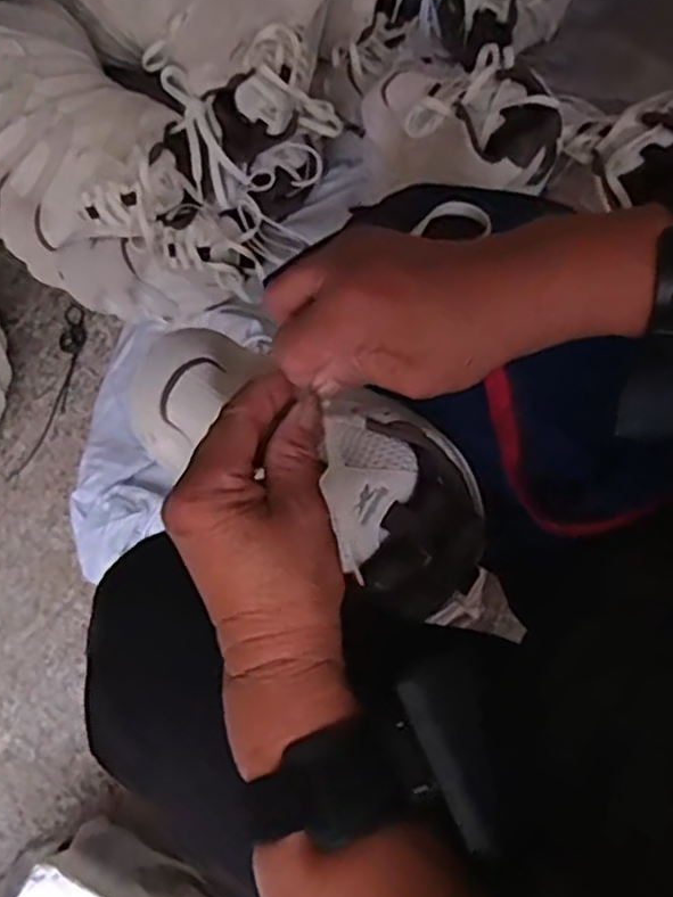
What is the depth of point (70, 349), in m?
0.96
